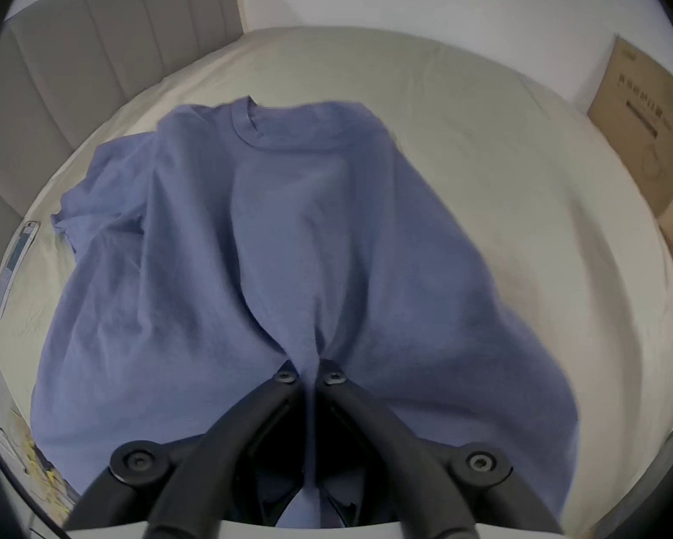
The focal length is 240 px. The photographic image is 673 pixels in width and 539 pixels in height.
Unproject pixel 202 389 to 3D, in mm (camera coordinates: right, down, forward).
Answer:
(-74, 70, 113)

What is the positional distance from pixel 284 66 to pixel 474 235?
0.400m

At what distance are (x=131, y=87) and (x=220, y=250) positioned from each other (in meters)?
0.542

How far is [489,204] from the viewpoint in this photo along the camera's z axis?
7.33 inches

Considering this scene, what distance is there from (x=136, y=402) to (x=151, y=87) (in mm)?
611

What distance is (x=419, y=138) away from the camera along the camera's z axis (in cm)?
22.0

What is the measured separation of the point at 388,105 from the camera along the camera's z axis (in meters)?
0.249

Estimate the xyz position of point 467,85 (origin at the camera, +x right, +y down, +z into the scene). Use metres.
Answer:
(0.254, -0.333, 0.325)

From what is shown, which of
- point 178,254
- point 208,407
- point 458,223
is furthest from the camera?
point 458,223

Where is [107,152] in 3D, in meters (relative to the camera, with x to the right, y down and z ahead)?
(-0.261, -0.133, 0.171)

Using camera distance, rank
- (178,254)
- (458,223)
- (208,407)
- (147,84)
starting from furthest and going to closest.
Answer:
(147,84) > (458,223) > (178,254) > (208,407)

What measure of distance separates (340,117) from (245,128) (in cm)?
9.1

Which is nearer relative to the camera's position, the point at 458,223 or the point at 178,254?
the point at 178,254

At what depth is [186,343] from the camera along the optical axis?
121 millimetres

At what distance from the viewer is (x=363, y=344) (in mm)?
127

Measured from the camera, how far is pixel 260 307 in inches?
4.97

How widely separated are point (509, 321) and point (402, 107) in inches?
10.27

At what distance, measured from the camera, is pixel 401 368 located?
123 mm

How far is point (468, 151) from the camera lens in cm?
21.9

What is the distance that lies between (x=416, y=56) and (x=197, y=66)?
514mm

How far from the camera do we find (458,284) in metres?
0.139

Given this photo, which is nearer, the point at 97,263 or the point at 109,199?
the point at 97,263

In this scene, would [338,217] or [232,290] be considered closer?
[232,290]
